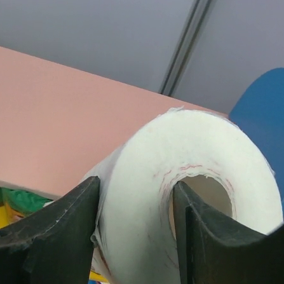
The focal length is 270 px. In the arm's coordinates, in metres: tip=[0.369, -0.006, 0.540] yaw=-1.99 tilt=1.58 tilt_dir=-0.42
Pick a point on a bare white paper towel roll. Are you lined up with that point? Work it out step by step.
Bare white paper towel roll: pixel (197, 153)
Where the gripper would land, going straight down: (135, 184)
Offset right in the image ≈ 0.029 m
Offset up in the image ≈ 0.009 m
Image right, in the arm's axes = (cos(yaw), sin(yaw)) = (cos(-1.99), sin(-1.99)) = (-0.407, -0.913)
Image up, in the arm's axes = (-sin(yaw), cos(yaw)) = (0.913, -0.407)
Move = offset right · image right + offset up · image up = 0.029 · (-0.407, -0.913) + 0.009 · (0.913, -0.407) = (-0.004, -0.030) m
Target = tip + move = (0.369, -0.006) + (-0.004, -0.030) = (0.365, -0.036) m
Distance to move = √((-0.004)² + (-0.030)²) = 0.030 m
Lined up (within 0.02 m)? 0.030 ≥ 0.02, so no
